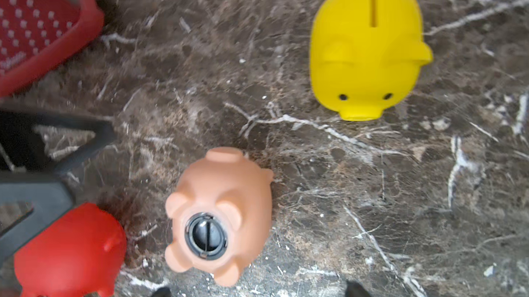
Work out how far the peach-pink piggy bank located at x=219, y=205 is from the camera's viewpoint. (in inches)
8.4 in
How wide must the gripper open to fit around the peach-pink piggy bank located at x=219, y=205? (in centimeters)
10.1 cm
